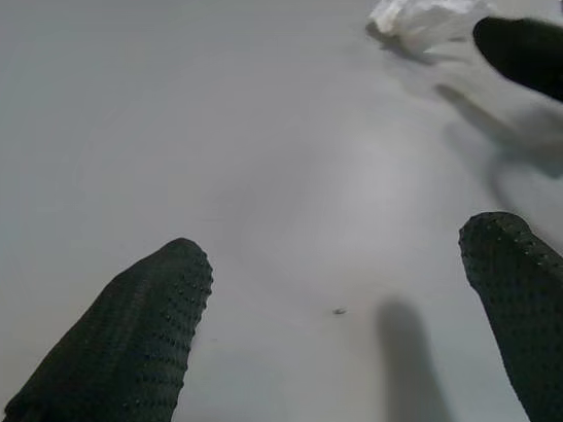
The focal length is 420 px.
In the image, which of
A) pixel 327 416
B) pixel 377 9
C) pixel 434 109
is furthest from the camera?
pixel 377 9

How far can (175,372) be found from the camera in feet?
0.26

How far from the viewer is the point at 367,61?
263mm

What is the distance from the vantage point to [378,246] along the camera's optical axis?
153 mm

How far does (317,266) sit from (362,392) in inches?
1.76

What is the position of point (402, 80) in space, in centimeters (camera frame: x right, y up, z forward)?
(7.2, 7.7, 24.8)

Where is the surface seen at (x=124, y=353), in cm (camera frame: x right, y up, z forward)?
(-2.3, -2.1, 6.1)

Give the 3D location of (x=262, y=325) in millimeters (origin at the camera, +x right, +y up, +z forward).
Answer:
(-6, -35, 128)

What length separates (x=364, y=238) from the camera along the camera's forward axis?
155 millimetres

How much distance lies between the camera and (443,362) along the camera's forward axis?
12.2 centimetres

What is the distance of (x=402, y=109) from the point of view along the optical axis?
0.23 meters

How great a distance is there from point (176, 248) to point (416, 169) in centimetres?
13.2

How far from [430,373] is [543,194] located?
0.11 meters

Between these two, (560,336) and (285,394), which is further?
(285,394)

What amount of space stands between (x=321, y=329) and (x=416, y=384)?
3.1cm

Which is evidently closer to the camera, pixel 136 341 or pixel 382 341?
pixel 136 341

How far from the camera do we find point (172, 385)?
0.251 feet

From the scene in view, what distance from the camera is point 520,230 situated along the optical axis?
0.265 ft

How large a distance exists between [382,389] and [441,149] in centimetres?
12.7

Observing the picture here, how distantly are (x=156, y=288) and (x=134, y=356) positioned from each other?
0.01 meters

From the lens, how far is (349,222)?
161mm

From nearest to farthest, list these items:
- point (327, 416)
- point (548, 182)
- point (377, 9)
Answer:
point (327, 416), point (548, 182), point (377, 9)

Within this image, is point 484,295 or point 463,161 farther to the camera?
point 463,161
